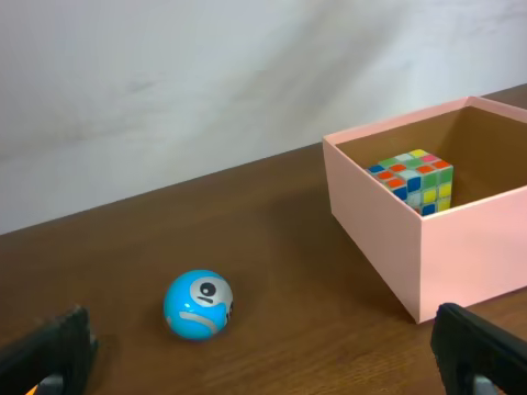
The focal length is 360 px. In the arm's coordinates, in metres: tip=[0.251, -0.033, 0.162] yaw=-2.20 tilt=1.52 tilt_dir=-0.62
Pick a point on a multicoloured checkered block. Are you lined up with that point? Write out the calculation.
Multicoloured checkered block: pixel (415, 175)
Going straight down, the gripper lands: below the image
Error right in the image ≈ 0.136 m
Error up in the image ≈ 0.266 m
Image right, in the arm's axes = (cos(yaw), sin(yaw)) = (cos(-2.20), sin(-2.20)) = (-0.589, -0.808)
Image up, in the arm's axes = (-sin(yaw), cos(yaw)) = (0.808, -0.589)
Move = error right * image right + error up * image up = 0.136 * (-0.589, -0.808) + 0.266 * (0.808, -0.589) = (0.135, -0.267) m
Target = tip + move = (0.251, -0.033) + (0.135, -0.267) = (0.386, -0.300) m
Distance to move = sqrt(0.135^2 + (-0.267)^2) = 0.299 m
Lined up (within 0.02 m)? 0.299 >= 0.02, so no
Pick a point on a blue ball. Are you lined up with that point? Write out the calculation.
Blue ball: pixel (198, 303)
Going straight down, the gripper lands: below the image
Error right in the image ≈ -0.079 m
Error up in the image ≈ 0.141 m
Image right, in the arm's axes = (cos(yaw), sin(yaw)) = (cos(-2.20), sin(-2.20)) = (-0.589, -0.808)
Image up, in the arm's axes = (-sin(yaw), cos(yaw)) = (0.808, -0.589)
Move = error right * image right + error up * image up = -0.079 * (-0.589, -0.808) + 0.141 * (0.808, -0.589) = (0.160, -0.019) m
Target = tip + move = (0.251, -0.033) + (0.160, -0.019) = (0.411, -0.052) m
Distance to move = sqrt(0.160^2 + (-0.019)^2) = 0.161 m
Lined up (within 0.02 m)? 0.161 >= 0.02, so no
